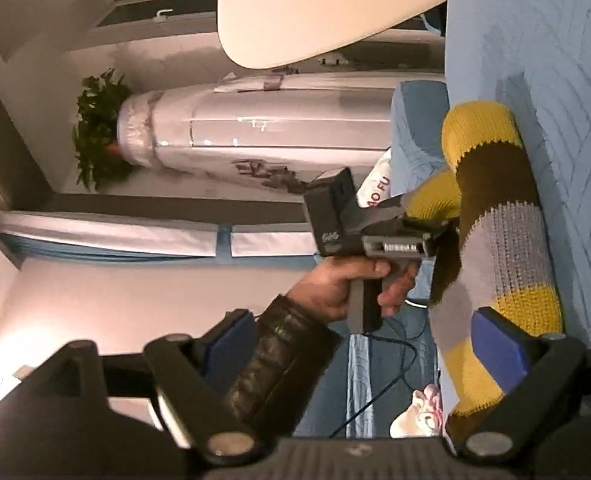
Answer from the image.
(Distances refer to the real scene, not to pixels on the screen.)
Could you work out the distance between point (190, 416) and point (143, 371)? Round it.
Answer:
0.03 m
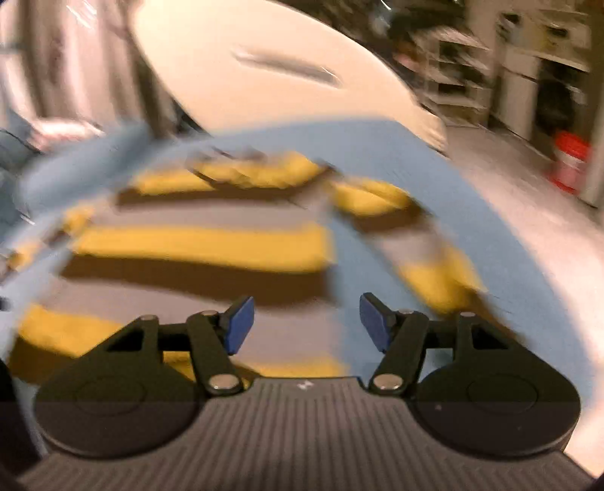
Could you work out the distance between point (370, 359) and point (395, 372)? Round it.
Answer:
0.15 m
